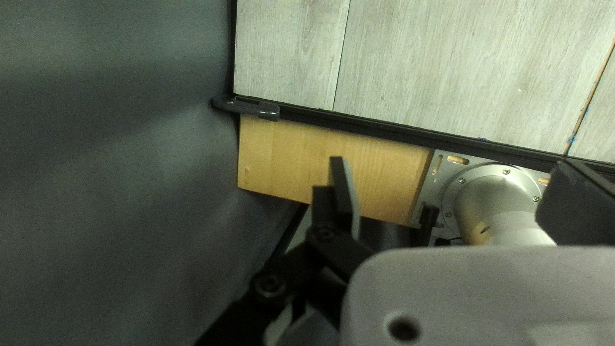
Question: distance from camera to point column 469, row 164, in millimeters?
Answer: About 479 millimeters.

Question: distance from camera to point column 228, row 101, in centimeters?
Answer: About 50.3 centimeters.

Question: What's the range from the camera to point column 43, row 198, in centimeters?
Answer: About 29.4 centimeters.

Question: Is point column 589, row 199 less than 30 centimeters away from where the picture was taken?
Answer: Yes.

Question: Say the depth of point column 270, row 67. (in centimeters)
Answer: About 50.5 centimeters.

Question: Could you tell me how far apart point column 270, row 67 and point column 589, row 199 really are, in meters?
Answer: About 0.442 meters.

